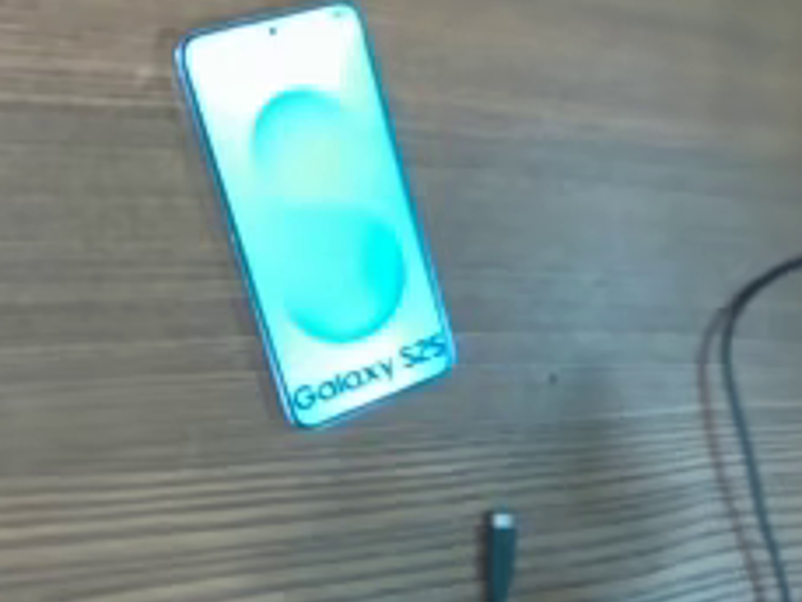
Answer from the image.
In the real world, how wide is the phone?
69 mm.
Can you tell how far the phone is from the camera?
398 mm.
